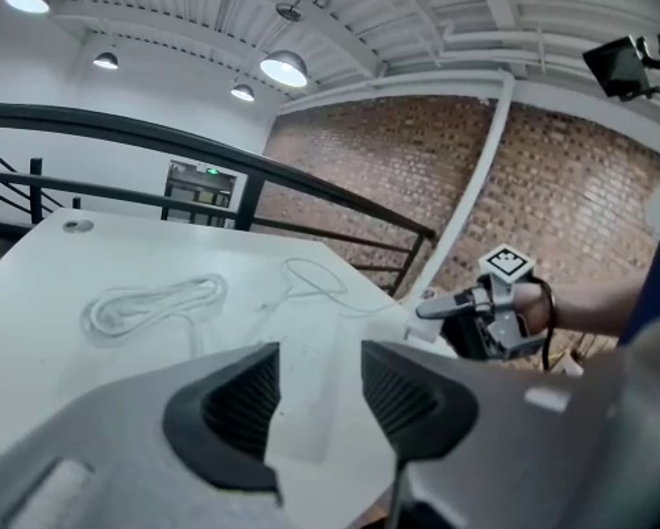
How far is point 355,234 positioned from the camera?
2301 millimetres

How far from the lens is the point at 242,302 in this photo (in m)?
0.290

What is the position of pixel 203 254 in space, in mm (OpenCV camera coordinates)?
(-257, -17, 353)

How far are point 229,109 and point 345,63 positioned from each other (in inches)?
122.25

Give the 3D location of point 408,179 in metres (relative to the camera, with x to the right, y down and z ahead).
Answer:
(0.802, -0.840, 1.837)

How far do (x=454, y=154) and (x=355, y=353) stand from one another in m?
1.965

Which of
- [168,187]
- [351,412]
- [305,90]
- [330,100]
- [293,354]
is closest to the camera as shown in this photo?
[351,412]

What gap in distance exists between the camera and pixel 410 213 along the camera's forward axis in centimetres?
183.4

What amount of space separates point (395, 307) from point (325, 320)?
0.242 meters

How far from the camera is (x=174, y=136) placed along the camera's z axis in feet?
1.356

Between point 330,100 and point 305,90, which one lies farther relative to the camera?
point 305,90

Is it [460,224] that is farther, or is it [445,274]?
[445,274]

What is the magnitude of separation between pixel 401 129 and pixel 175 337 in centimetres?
249.4

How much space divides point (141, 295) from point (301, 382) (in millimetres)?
219

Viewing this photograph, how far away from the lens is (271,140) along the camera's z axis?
14.311 feet

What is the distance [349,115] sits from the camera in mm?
2437

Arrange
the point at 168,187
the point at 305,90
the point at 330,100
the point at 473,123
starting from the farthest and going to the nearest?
the point at 168,187, the point at 305,90, the point at 330,100, the point at 473,123

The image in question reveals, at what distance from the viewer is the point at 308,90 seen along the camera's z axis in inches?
120.06

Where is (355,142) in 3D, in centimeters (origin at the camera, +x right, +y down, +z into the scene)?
(36.8, -160.3, 234.1)

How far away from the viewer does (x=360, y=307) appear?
0.436 m

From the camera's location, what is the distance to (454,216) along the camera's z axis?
140.5 cm

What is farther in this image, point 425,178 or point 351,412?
point 425,178

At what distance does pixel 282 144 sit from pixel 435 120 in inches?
134.66
